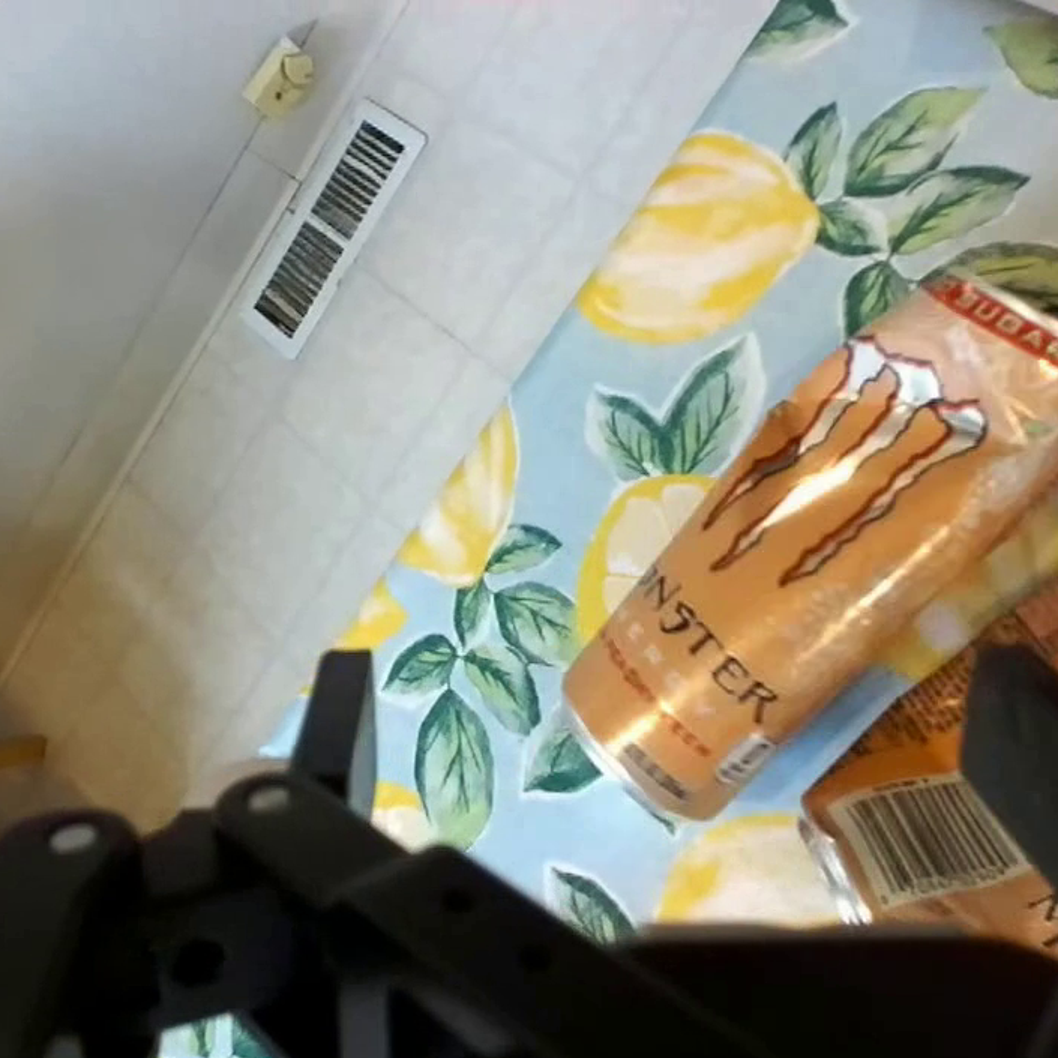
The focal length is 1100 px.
Operator: The orange Monster can seen at (839, 557) stays where it is. Does the crumpled orange can seen at (929, 847) need to move up or down in the image to get there?
Robot: up
Operator: So the gripper opens to 0.14 m. Is the orange Monster can seen at (839, 557) narrow enough for it? Return a boolean.
Robot: true
Operator: Tell me which way the orange Monster can seen at (839, 557) should move sideways to be centred in the frame.
Robot: left
Operator: Should the crumpled orange can seen at (929, 847) be slid right or left to be centred horizontally, assuming the camera doesn't move?
Robot: left
